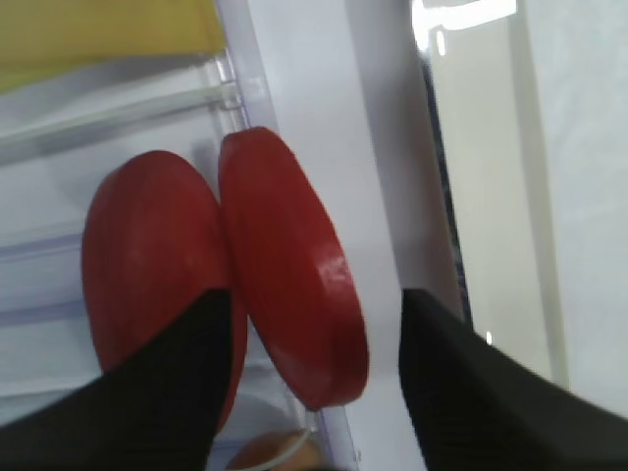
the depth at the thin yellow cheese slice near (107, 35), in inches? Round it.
Roughly 5 inches.
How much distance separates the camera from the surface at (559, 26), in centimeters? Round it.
Roughly 15 centimeters.
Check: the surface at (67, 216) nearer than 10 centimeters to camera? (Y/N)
N.
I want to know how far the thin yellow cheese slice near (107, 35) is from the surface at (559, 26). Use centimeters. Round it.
Roughly 13 centimeters.
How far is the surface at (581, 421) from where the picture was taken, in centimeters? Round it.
Roughly 6 centimeters.
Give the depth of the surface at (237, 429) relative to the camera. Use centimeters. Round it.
Roughly 21 centimeters.
